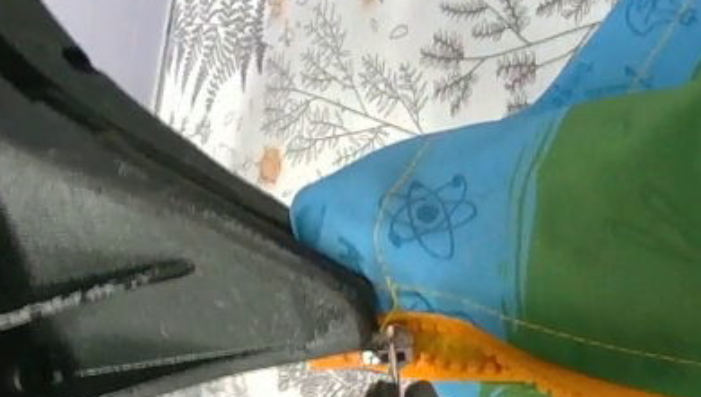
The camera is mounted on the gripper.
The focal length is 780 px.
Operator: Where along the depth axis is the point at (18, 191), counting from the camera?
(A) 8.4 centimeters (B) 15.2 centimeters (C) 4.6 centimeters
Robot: B
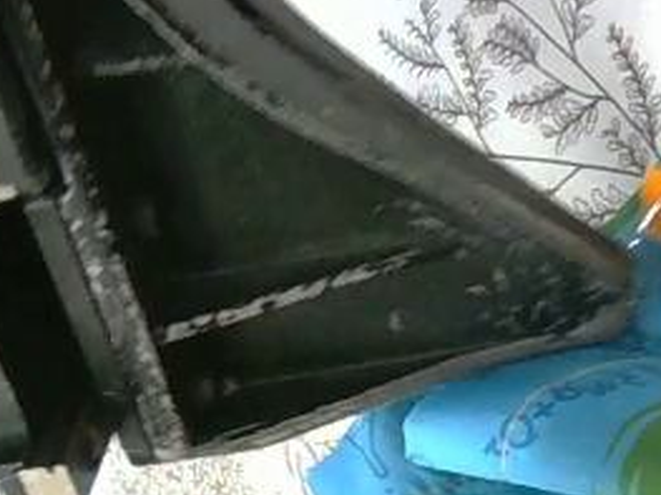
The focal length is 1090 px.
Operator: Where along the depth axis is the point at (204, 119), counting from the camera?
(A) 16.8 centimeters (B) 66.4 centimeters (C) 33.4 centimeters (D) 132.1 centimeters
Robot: A
